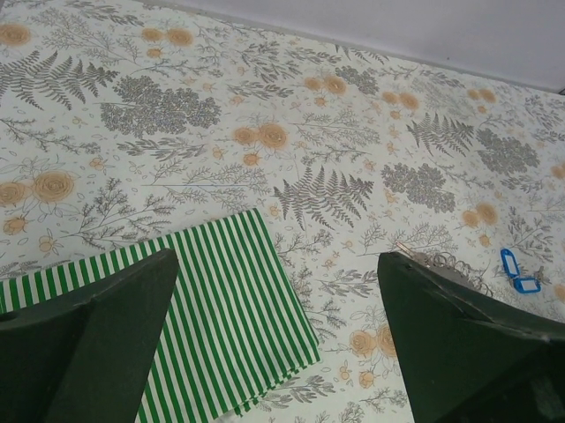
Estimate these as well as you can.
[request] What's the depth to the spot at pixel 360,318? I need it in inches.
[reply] 16.2 inches
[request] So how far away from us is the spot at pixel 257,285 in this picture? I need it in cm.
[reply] 38.2 centimeters
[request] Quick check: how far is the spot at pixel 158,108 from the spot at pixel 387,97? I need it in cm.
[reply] 39.0 centimeters
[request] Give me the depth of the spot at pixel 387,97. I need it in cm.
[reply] 60.8 centimeters
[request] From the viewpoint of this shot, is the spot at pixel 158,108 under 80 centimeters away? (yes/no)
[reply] yes
